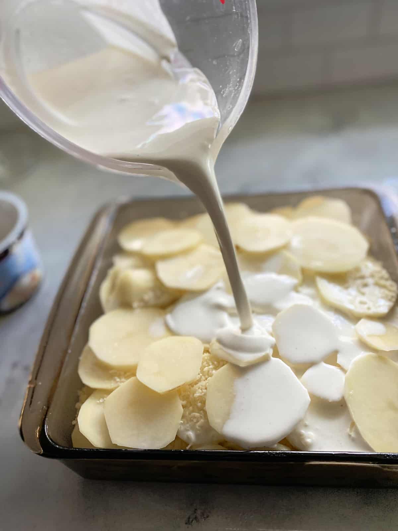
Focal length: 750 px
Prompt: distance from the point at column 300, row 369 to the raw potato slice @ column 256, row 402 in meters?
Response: 0.043

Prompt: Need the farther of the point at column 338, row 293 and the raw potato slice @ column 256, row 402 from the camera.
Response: point at column 338, row 293

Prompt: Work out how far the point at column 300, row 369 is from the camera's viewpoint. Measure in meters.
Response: 0.459

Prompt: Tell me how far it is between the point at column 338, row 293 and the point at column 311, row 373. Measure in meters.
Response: 0.079

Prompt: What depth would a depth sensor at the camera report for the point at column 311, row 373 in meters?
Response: 0.452

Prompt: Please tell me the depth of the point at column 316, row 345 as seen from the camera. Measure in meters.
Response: 0.464

